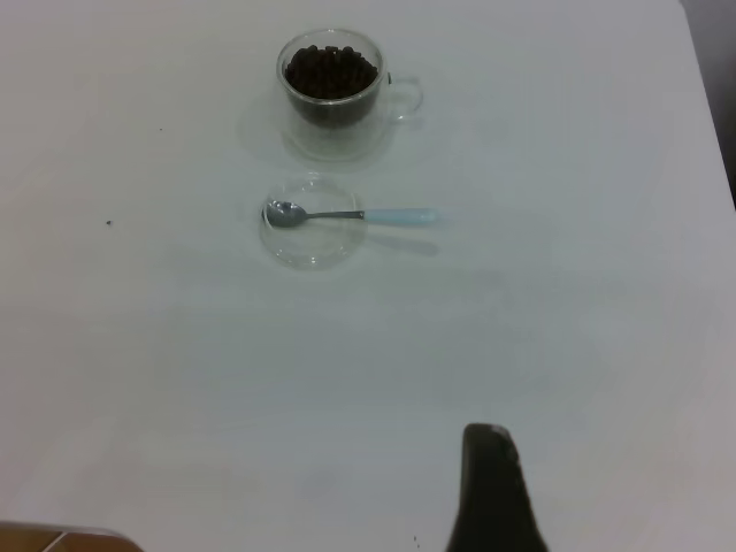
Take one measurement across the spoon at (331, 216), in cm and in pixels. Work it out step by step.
Real span ≈ 13.8 cm
Edge pixels: (262, 213), (432, 222)
Span in the image = √((432 − 262)² + (222 − 213)²) = 170 px
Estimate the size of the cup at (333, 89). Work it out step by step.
Real span ≈ 11.1 cm
Edge pixels: (287, 43), (380, 137)
Span in the image = √((380 − 287)² + (137 − 43)²) = 132 px
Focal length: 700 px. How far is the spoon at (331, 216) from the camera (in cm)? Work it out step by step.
Distance from the camera = focal length × real span / span in the image = 700 × 13.8 / 170 = 56.8 cm
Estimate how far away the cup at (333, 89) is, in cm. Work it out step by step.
Distance from the camera = focal length × real span / span in the image = 700 × 11.1 / 132 = 58.9 cm
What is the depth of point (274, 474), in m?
0.465
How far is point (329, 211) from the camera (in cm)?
57.4
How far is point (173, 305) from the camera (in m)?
0.531
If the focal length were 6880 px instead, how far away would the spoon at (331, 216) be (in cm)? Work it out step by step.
Distance from the camera = focal length × real span / span in the image = 6880 × 13.8 / 170 = 558.5 cm
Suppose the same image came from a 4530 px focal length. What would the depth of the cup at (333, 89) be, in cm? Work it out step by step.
Distance from the camera = focal length × real span / span in the image = 4530 × 11.1 / 132 = 380.9 cm
